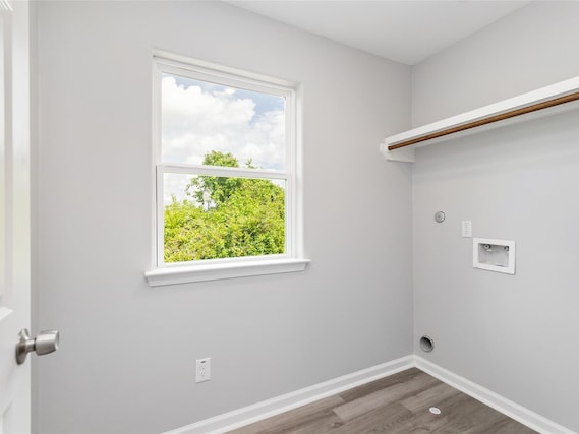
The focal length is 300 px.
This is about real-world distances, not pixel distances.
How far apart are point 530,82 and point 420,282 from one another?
1551 millimetres

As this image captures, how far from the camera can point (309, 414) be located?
75.7 inches

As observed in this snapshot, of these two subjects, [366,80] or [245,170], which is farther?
[366,80]

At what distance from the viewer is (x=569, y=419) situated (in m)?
1.65

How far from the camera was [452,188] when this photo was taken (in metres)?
2.24

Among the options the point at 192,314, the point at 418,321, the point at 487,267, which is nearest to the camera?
the point at 192,314

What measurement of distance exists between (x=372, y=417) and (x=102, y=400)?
60.0 inches

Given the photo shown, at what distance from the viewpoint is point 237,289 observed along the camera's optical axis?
183 cm

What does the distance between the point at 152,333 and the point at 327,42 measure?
2.16 metres

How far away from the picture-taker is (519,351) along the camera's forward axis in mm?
1863

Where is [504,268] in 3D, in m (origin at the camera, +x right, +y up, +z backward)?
(1.38, -0.33, -1.93)

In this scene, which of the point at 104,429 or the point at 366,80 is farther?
the point at 366,80

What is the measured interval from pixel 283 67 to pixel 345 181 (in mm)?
871

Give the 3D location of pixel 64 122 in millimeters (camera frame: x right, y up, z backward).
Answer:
(-1043, 439, -1430)

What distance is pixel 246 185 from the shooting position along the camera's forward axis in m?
1.97

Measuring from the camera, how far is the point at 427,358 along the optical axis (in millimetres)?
2430

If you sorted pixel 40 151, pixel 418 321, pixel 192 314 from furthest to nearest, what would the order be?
pixel 418 321 > pixel 192 314 > pixel 40 151

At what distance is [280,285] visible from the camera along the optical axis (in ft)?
6.43

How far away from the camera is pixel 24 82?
0.73 m

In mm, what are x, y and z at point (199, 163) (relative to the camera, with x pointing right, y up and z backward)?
(-531, 320, -1816)

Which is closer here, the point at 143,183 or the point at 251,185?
the point at 143,183

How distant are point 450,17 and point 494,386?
2425 millimetres

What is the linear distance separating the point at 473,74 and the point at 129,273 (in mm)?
2527
